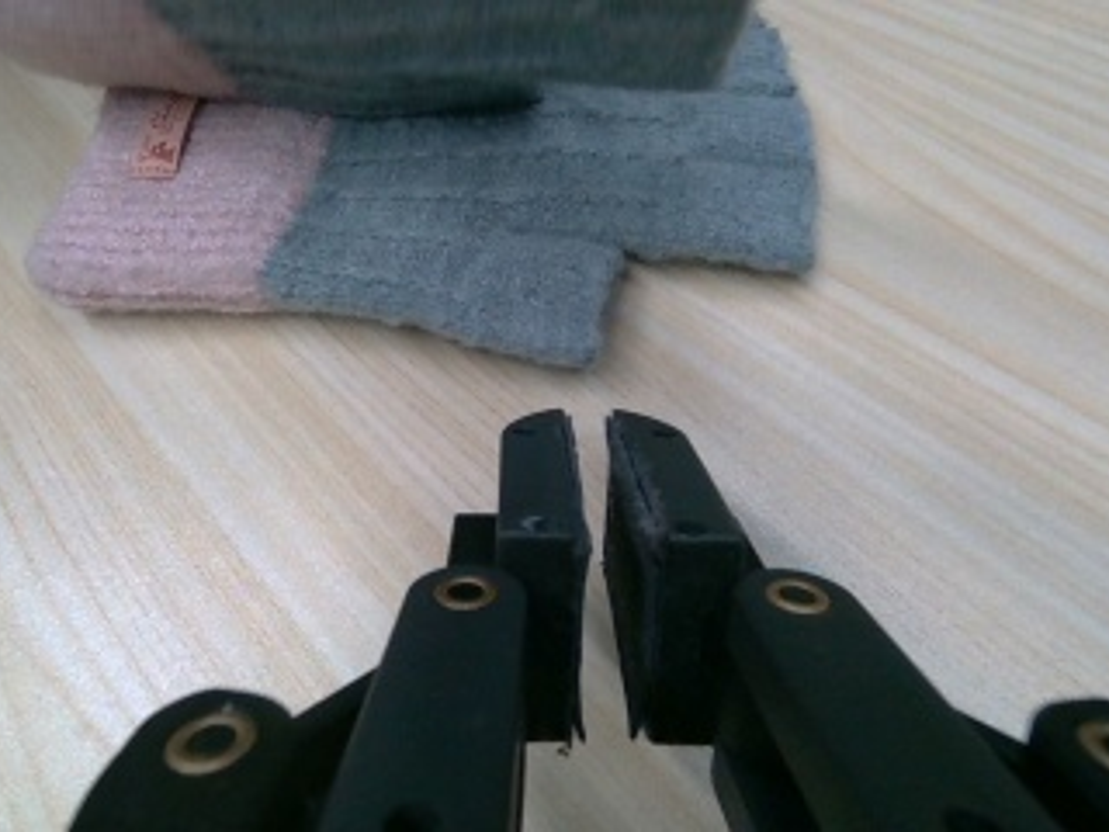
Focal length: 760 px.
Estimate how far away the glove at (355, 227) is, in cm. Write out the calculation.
Actual span: about 16.2 cm
Opposite edges: (28, 261), (811, 181)
Span in the image = sqrt((811 - 28)^2 + (261 - 181)^2) = 787 px
Depth = focal length * actual span / span in the image = 760 * 16.2 / 787 = 15.6 cm
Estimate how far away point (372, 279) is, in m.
0.14
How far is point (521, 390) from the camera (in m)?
0.14
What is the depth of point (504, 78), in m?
0.14
